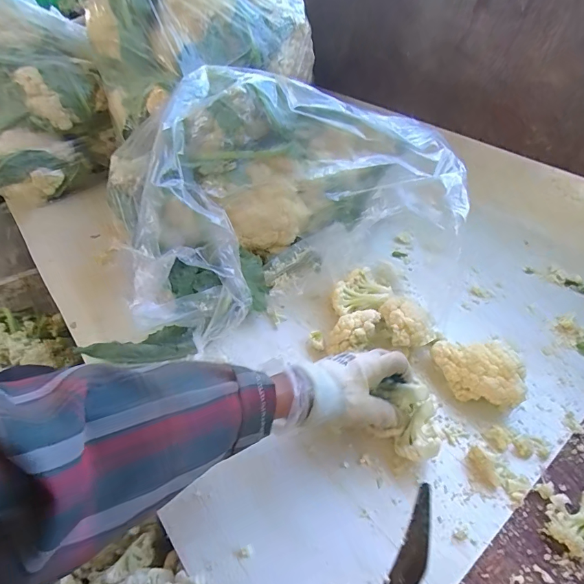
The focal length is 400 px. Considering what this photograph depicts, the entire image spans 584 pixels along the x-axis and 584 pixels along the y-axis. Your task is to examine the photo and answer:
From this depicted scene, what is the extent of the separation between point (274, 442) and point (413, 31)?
94.2 centimetres

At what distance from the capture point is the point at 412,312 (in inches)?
21.92

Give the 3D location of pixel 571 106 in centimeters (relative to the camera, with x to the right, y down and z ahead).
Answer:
(53.1, -35.3, 76.2)

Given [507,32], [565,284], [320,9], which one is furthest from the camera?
[320,9]

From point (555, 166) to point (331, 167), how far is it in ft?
1.668

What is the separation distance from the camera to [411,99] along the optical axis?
963 millimetres

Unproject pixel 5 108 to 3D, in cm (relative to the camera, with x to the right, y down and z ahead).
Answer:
(-56.8, -36.3, 79.4)

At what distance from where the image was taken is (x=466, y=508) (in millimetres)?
415

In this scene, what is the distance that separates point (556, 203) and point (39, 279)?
1.057m

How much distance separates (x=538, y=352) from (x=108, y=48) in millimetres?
933

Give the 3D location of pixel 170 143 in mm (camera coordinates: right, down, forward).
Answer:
(-162, -198, 536)

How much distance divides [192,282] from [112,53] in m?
0.519

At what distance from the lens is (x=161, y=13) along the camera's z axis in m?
0.756

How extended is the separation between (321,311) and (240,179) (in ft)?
0.827

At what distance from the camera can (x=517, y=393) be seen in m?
0.473

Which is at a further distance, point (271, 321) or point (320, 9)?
point (320, 9)

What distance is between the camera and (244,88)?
0.588 metres

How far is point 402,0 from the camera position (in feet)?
3.012

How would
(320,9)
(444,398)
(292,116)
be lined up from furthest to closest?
1. (320,9)
2. (292,116)
3. (444,398)

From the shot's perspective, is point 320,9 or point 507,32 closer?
point 507,32

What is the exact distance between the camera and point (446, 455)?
0.459 metres

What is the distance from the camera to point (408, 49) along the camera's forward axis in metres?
0.940

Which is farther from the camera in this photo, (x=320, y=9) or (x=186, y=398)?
(x=320, y=9)
